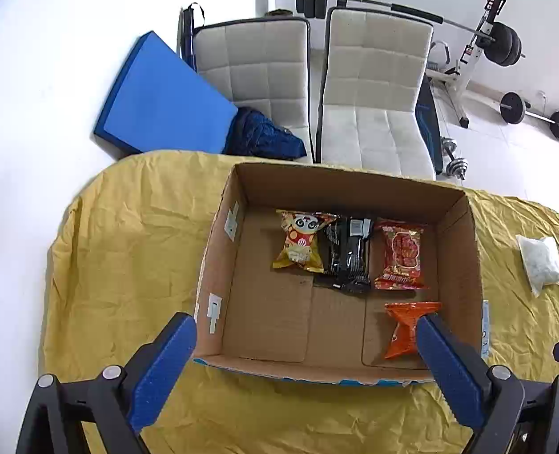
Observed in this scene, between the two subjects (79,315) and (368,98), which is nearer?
(79,315)

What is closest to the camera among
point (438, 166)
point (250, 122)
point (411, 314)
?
point (411, 314)

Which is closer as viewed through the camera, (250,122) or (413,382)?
(413,382)

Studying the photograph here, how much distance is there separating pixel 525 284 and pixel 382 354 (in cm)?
33.0

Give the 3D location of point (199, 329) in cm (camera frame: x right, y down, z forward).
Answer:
(-9.1, 11.2, 27.9)

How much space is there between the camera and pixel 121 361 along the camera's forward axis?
338mm

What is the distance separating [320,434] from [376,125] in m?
1.002

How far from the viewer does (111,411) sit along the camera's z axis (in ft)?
0.168

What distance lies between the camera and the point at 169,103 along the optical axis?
0.598 meters

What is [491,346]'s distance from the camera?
0.319m

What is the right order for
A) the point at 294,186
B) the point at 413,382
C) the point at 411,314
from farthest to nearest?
the point at 294,186 → the point at 411,314 → the point at 413,382

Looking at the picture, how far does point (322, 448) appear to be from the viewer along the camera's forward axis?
0.284m

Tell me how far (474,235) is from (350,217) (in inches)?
7.22

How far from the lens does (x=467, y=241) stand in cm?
30.3

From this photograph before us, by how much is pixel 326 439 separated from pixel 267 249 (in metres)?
0.298

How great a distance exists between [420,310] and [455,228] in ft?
0.427

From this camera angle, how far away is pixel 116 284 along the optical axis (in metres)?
0.390

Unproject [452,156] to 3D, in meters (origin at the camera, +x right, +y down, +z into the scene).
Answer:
(0.990, -0.423, 1.317)

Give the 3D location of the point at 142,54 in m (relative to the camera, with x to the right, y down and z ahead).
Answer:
(-0.324, -0.393, 0.476)

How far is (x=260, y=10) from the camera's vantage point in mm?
1298

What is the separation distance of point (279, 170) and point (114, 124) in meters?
0.387

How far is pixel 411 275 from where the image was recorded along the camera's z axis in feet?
1.117
